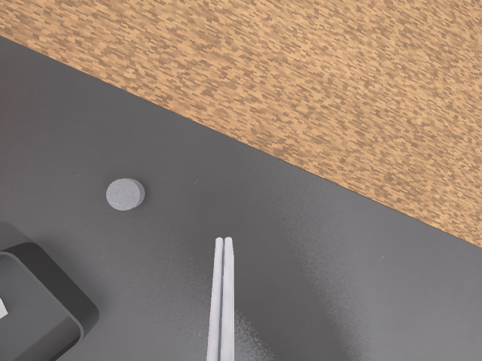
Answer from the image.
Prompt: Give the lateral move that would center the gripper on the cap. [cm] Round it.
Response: 16 centimeters to the left

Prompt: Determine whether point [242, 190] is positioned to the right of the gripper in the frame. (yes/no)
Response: yes

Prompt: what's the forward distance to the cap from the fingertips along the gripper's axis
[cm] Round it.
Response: 16 centimeters

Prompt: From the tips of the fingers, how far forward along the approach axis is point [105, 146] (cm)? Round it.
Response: 22 centimeters

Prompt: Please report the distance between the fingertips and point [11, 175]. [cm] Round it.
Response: 38 centimeters

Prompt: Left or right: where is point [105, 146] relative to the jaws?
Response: left

